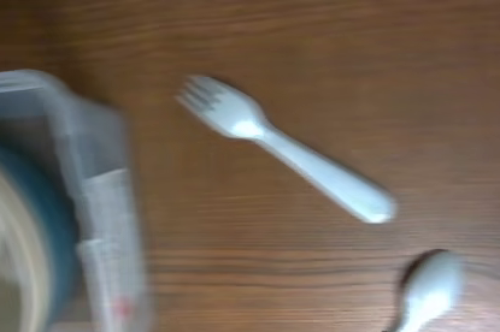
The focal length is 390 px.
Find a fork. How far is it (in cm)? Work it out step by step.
Location: (221, 106)
Edge pixels: (185, 85), (394, 212)
Size in pixels = √((394 - 185)² + (212 - 85)²) = 245 px
Real size ≈ 16.5 cm
Distance from the camera = focal length · real size / size in pixels = 390 · 16.5 / 245 = 26.3 cm
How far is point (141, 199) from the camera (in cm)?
28.2
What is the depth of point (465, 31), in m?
0.239
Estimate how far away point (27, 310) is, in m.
0.209
